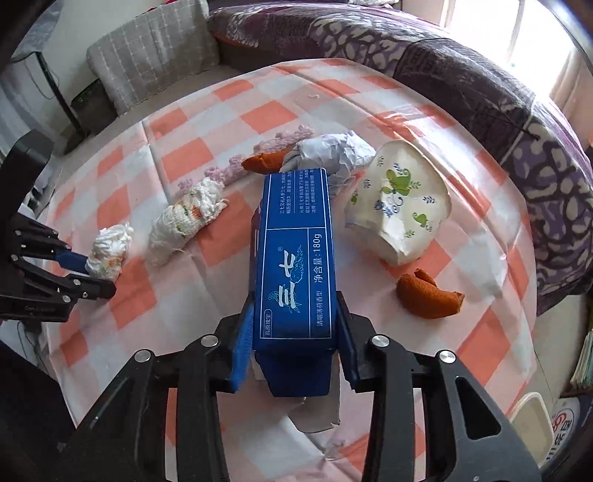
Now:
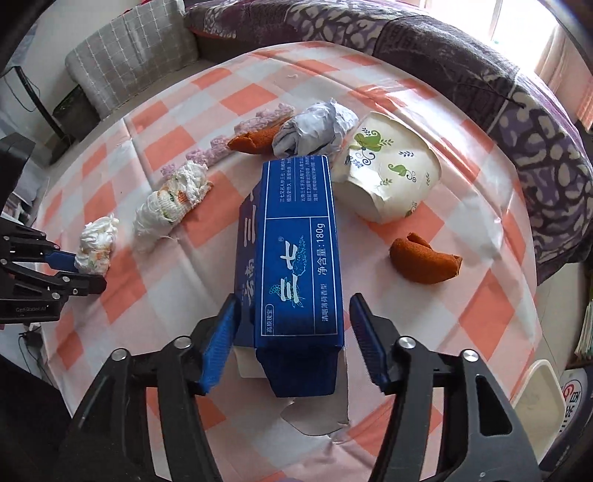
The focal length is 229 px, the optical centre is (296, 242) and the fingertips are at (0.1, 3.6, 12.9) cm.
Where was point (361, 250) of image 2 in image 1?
[372, 286]
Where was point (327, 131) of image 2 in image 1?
[332, 161]
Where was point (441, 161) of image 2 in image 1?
[453, 195]
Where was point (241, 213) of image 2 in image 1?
[252, 228]
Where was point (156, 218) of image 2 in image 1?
[169, 231]
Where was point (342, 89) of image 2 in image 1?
[362, 114]
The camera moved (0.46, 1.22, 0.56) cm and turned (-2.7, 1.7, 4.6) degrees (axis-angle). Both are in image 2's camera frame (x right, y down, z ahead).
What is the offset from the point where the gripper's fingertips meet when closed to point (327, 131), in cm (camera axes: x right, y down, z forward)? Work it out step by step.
Same point in image 1: (332, 161)
Lens distortion: too large to triangulate
Depth by eye ≈ 15.4 cm
Right of the camera ≈ 2.3 cm
Down from the camera ≈ -8.1 cm
Offset = (right, down, depth) - fingertips = (2.3, -8.1, 15.4) - (0.1, 3.6, 12.9) = (2.2, -11.7, 2.5) cm
Is that point where the fingertips would close? no
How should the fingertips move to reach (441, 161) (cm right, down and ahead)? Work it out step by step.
Same point in image 1: (453, 195)
Lens distortion: too large to triangulate
Depth by eye ≈ 18.1 cm
Right of the camera ≈ 14.2 cm
Down from the camera ≈ -7.9 cm
Offset = (right, down, depth) - fingertips = (14.2, -7.9, 18.1) - (0.1, 3.6, 12.9) = (14.1, -11.5, 5.2) cm
Is that point where the fingertips would close? no
